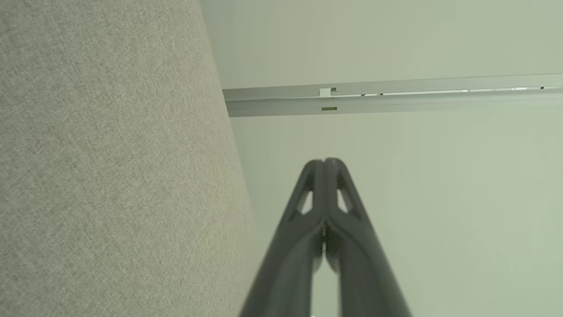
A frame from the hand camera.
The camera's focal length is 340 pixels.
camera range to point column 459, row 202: 0.829 m
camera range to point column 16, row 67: 0.157 m
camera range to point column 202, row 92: 0.351 m
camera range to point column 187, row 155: 0.311 m
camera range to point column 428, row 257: 0.955 m
